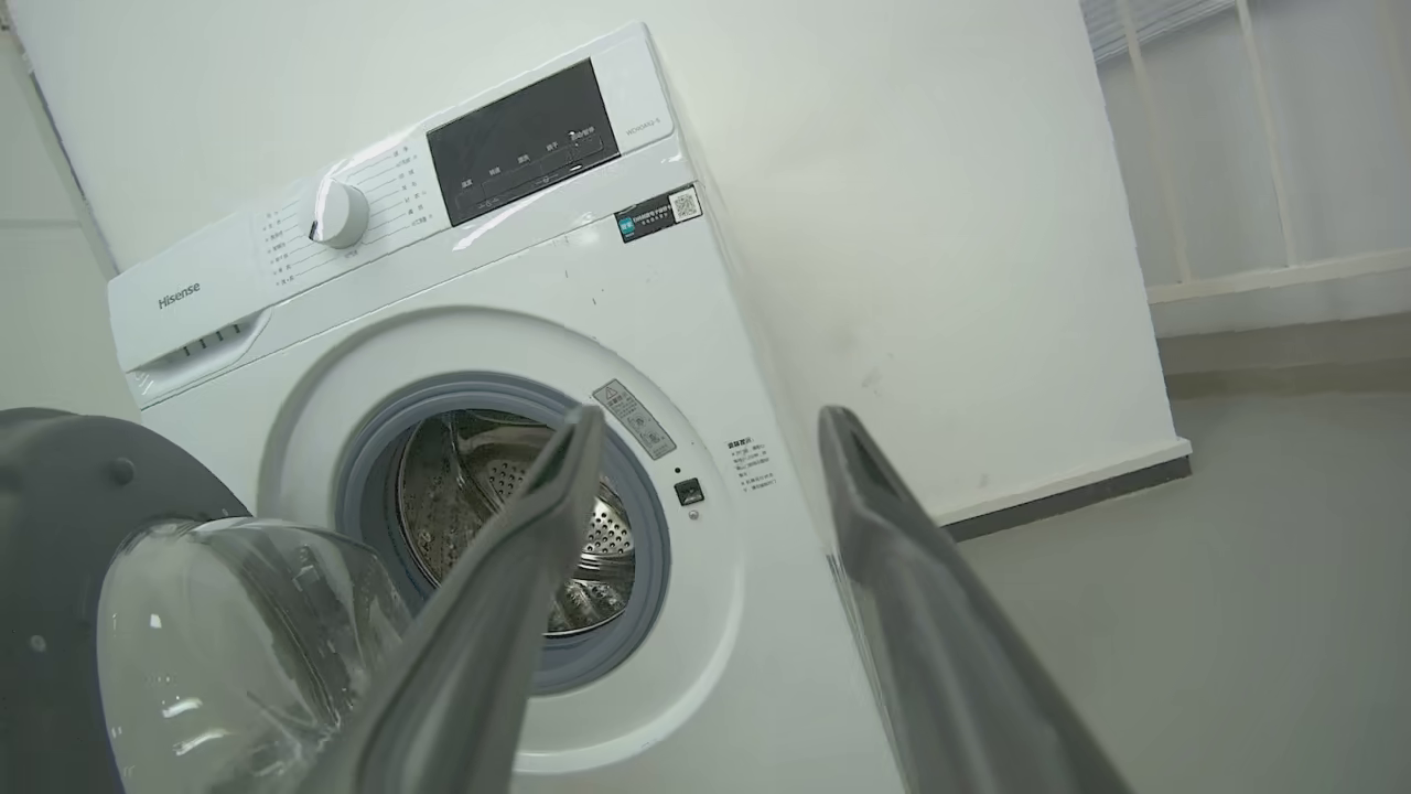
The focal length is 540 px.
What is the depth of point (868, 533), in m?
0.084
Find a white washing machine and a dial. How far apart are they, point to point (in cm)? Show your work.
White washing machine: pixel (472, 282), depth ≈ 44.8 cm
Dial: pixel (340, 202), depth ≈ 44.0 cm
Gap in the image plane ≈ 12.6 cm
Depth gap = 44.8 - 44.0 = 0.8 cm
Distance = √(gap in the image plane² + depth gap²) = √(12.6² + 0.8²) = 12.6 cm
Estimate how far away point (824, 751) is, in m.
0.522
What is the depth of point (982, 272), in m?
0.957
